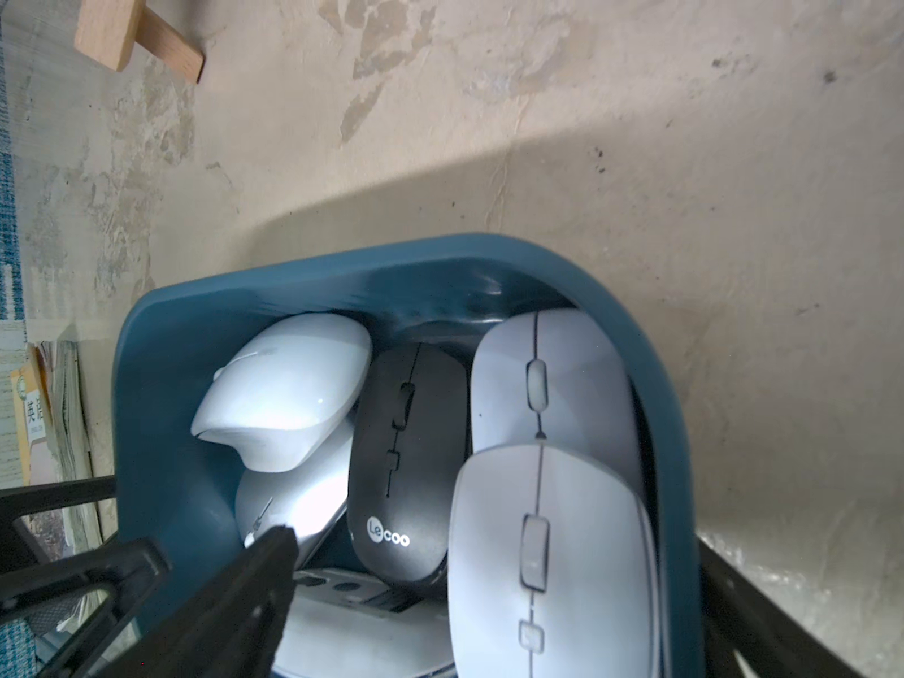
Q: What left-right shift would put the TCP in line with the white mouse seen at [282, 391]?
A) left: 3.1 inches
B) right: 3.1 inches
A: A
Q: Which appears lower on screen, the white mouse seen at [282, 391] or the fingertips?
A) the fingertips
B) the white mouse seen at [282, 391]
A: A
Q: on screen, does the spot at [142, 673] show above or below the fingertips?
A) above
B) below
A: B
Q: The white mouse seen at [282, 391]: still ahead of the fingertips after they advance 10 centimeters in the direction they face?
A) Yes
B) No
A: B
